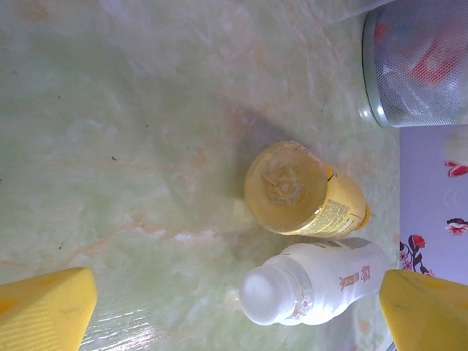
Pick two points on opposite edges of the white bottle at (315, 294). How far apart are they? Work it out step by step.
Real size ~ 6.4 cm
Opposite edges: (310, 243), (319, 324)
Size in the image = sqrt((319 - 310)**2 + (324 - 243)**2) = 81 px
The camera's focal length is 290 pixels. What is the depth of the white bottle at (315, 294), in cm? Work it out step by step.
Distance = focal length * real size / size in the image = 290 * 6.4 / 81 = 22.9 cm
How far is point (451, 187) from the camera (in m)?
0.611
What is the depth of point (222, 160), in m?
0.227
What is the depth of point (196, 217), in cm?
20.7
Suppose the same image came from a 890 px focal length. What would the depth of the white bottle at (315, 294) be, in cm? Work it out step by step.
Distance = focal length * real size / size in the image = 890 * 6.4 / 81 = 70.3 cm
